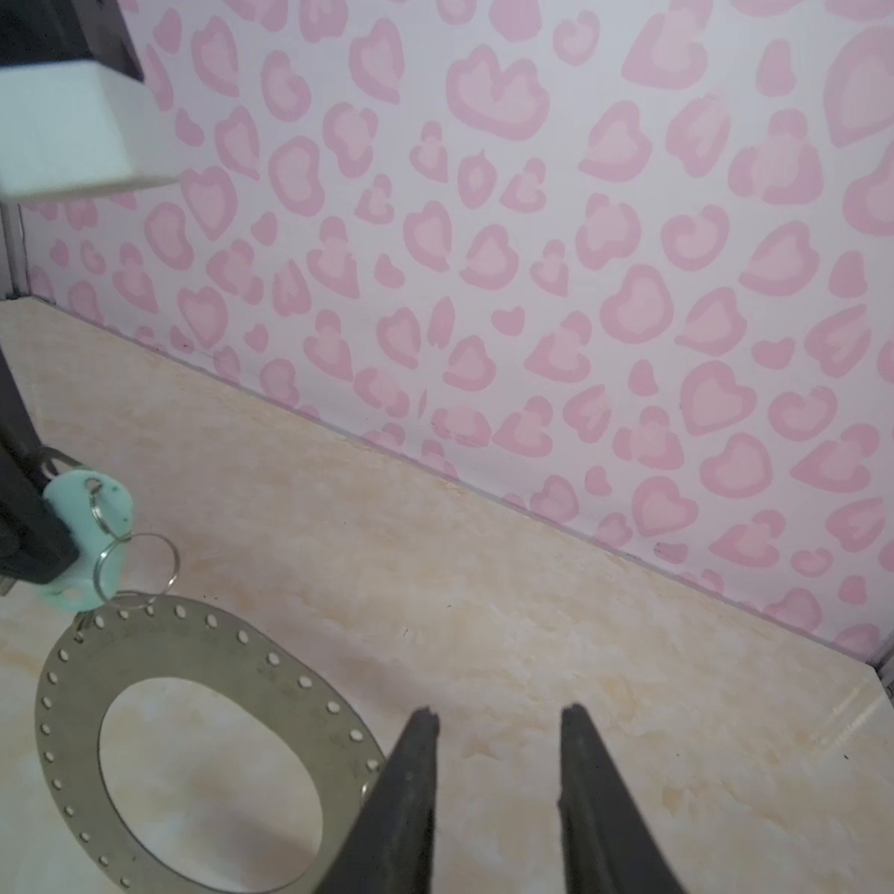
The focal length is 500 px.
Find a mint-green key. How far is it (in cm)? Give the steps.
Pixel: (87, 512)
Edge pixels: (81, 611), (90, 470)
Span in pixels = sqrt((90 - 81)**2 + (611 - 470)**2) = 141 px
Real span ~ 4.4 cm
Depth = focal length * real span / span in pixels = 500 * 4.4 / 141 = 15.6 cm
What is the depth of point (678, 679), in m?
0.448
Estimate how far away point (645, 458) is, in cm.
56.3
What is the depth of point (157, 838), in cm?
25.5
